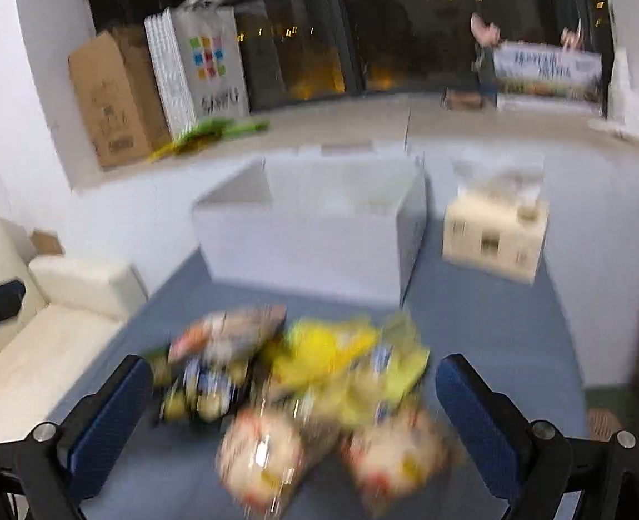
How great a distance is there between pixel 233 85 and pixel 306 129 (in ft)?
1.54

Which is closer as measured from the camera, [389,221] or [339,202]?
[389,221]

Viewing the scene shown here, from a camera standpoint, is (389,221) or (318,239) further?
(318,239)

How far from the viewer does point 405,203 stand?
0.35 metres

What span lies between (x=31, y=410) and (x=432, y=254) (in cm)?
95.3

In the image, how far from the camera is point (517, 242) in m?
0.35

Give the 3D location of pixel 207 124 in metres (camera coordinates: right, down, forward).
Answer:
(-0.255, -0.316, 0.717)

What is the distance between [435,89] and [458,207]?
26.75 inches

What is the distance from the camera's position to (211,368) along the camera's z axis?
273mm

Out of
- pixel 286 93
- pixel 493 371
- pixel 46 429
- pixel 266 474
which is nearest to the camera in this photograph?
pixel 46 429

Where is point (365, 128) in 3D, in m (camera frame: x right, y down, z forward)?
(0.090, -0.245, 0.606)

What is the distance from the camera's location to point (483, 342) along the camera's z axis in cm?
30.9

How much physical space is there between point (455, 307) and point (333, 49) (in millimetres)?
881

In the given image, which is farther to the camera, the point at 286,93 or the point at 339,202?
the point at 286,93

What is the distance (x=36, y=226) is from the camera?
37.34 inches

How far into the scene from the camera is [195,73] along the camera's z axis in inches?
31.31

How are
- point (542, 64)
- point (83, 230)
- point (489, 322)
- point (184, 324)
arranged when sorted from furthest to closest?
point (83, 230) → point (542, 64) → point (184, 324) → point (489, 322)

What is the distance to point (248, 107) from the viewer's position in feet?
3.50

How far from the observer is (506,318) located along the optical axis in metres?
0.33

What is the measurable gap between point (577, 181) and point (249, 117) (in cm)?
92.9

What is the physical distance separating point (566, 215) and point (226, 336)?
0.54 meters

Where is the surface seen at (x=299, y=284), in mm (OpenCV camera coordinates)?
(-25, 30, 419)

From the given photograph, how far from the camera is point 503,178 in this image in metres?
0.35
